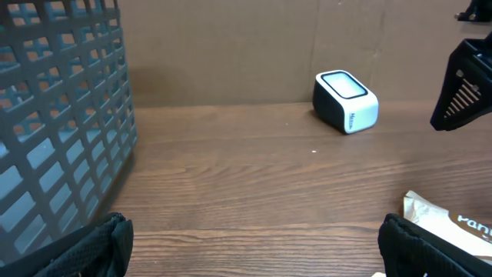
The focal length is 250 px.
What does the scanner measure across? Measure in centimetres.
Roughly 10.2 cm
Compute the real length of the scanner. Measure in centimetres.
Roughly 14.4 cm
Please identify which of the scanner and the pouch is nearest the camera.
The pouch
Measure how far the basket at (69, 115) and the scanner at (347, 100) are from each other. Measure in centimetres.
Roughly 42.4 cm
